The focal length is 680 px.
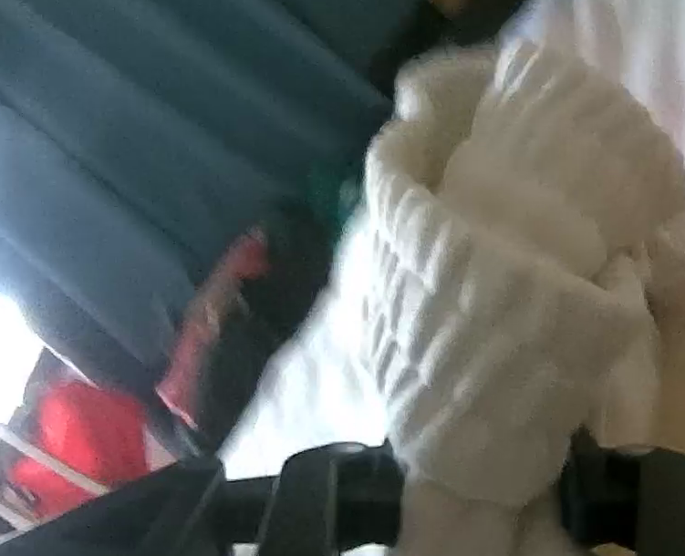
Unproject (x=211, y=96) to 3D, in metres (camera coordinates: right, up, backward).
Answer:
(-0.310, 0.408, -1.500)

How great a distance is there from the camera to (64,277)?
1.503 m

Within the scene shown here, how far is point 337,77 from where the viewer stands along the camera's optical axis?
1524 mm

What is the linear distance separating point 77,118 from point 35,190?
189 millimetres

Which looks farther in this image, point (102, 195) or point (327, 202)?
point (102, 195)

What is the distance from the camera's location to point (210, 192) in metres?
1.535

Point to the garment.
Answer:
(518, 240)

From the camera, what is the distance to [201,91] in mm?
1494

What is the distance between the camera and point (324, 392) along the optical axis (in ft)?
1.661

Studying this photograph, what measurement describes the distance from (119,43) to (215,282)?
0.590 m

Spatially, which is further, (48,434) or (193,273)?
(193,273)

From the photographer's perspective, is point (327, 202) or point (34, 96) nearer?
point (327, 202)

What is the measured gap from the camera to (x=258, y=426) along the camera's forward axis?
60.3 cm

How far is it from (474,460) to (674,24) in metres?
0.342

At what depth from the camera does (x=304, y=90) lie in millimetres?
1527

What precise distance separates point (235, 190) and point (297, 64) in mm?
319

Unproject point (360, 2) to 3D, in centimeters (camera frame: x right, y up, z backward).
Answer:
(2.3, 64.4, -150.8)

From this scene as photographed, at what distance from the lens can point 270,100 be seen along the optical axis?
1520mm
